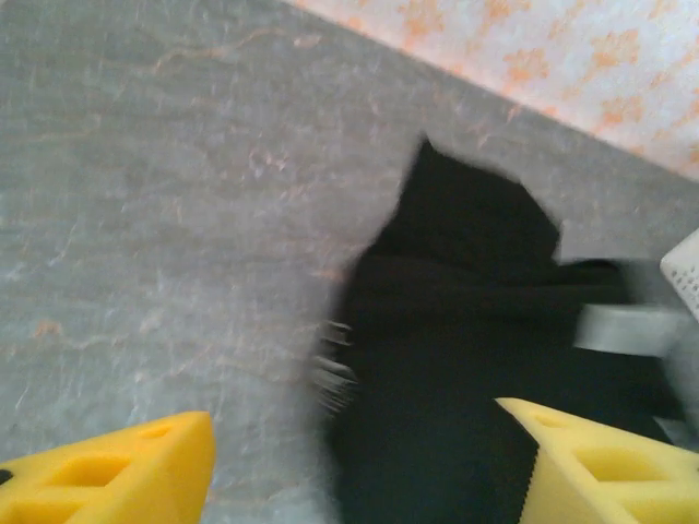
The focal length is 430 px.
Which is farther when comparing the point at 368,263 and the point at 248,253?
the point at 368,263

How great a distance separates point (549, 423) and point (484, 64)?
1.812 feet

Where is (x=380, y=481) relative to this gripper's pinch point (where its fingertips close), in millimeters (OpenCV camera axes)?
(27, 135, 237)

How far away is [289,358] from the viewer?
1.222 ft

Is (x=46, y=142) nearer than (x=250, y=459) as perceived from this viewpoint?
No

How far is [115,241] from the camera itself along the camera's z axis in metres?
0.365

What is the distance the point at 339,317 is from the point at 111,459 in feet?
1.069

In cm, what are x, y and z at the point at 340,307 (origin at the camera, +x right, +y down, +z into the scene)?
(-0.4, 4.1, 39.9)

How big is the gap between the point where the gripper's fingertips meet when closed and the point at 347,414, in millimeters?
279

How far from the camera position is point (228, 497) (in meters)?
0.326

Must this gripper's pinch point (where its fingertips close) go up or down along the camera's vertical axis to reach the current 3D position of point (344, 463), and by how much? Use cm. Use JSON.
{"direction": "down", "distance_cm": 12.6}

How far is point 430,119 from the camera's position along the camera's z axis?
0.505 meters

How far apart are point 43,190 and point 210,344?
195 mm

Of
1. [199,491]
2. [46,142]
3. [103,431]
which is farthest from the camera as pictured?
[46,142]

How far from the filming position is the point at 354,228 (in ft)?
1.412

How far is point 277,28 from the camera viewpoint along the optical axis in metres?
0.488

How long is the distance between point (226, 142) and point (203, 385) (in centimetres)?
23.2

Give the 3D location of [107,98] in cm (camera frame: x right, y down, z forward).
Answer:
(-22.5, -15.6, 40.5)

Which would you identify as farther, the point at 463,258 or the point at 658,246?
the point at 658,246

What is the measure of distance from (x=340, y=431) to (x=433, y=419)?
0.077 meters

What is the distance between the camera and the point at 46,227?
1.161ft

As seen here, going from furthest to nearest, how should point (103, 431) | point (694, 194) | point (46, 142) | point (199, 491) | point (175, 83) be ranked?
1. point (694, 194)
2. point (175, 83)
3. point (46, 142)
4. point (103, 431)
5. point (199, 491)

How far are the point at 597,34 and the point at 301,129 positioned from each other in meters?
0.344

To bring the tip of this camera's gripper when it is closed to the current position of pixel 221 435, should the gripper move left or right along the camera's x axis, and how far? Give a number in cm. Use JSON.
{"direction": "left", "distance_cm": 9.9}

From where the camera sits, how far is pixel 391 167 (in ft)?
1.532

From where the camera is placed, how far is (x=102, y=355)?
335mm

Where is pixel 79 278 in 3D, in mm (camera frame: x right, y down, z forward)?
(-216, 13, 348)
